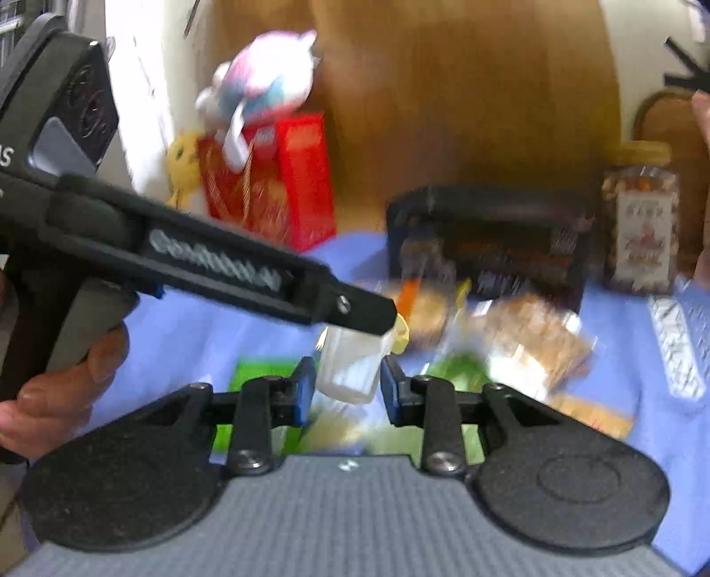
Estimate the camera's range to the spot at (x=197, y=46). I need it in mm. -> That's 527 mm.
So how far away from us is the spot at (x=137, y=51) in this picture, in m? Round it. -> I'd say 0.56 m.
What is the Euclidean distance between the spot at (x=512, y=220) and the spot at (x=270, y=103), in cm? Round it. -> Looks like 34 cm.
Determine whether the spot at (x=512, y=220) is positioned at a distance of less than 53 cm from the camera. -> Yes
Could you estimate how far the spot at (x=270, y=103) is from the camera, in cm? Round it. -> 39 cm, roughly.
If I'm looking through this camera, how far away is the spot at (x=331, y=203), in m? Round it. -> Approximately 0.51 m.
